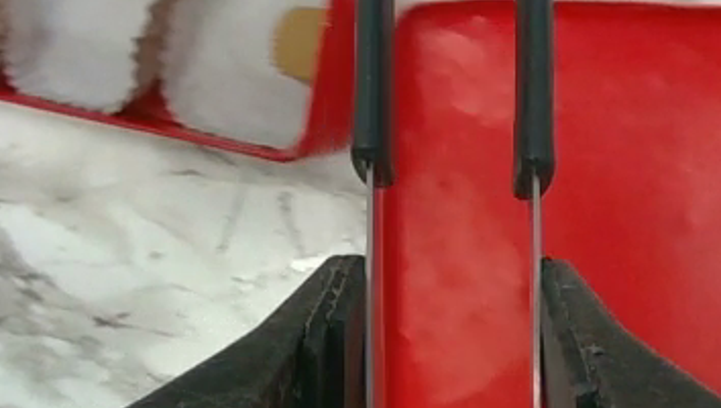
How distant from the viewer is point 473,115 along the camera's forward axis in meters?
0.328

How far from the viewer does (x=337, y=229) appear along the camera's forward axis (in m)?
0.347

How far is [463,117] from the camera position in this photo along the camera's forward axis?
32.9 centimetres

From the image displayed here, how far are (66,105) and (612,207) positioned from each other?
197 millimetres

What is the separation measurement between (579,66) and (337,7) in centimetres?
9.6

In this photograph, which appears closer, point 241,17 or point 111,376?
point 241,17

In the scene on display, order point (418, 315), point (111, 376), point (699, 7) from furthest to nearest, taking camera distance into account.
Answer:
point (111, 376), point (418, 315), point (699, 7)

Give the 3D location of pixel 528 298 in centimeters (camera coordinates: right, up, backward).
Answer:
(6.4, -3.5, -33.0)

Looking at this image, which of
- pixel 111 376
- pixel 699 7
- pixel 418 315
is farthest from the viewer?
pixel 111 376

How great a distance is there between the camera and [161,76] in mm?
342

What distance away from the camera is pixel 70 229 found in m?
0.371

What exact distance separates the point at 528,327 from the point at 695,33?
4.93 inches

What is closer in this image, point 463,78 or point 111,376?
point 463,78

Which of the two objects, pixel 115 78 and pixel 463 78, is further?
pixel 115 78

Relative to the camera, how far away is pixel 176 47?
13.40 inches

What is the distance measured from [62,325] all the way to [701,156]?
0.260 metres

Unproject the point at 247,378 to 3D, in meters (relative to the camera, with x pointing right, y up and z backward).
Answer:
(-0.011, -0.018, -0.095)

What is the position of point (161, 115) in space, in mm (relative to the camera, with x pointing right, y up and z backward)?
(-74, 34, -350)

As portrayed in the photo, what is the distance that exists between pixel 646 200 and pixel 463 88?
8.0 cm

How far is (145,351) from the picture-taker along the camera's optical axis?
369 millimetres

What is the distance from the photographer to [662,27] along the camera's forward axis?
0.309m

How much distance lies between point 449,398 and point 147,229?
0.445ft

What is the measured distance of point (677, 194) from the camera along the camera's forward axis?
12.36 inches
